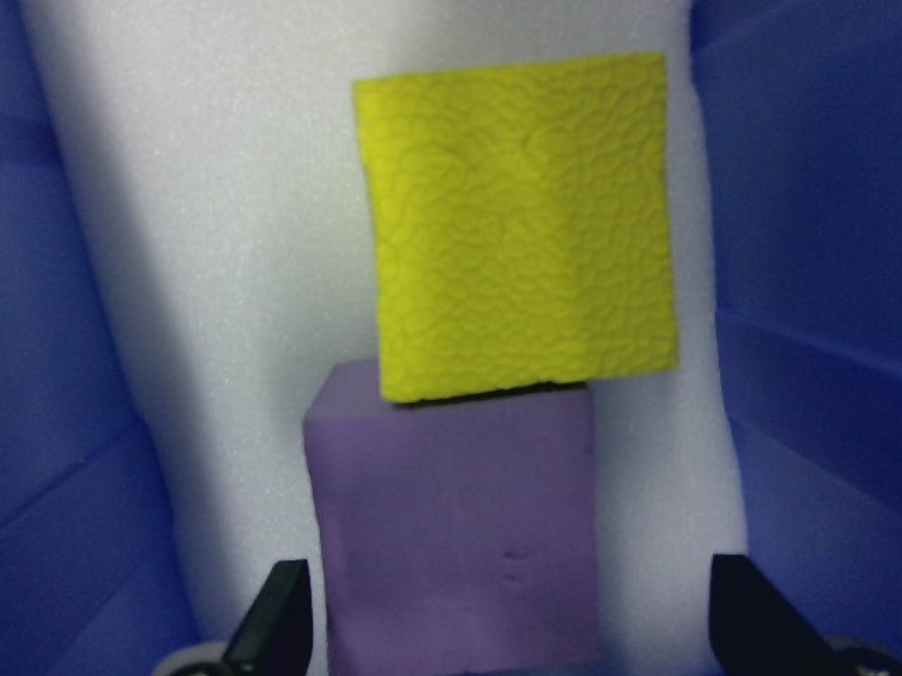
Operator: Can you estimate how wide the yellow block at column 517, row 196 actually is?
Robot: about 2.2 inches
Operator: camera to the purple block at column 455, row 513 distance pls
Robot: about 5.2 inches
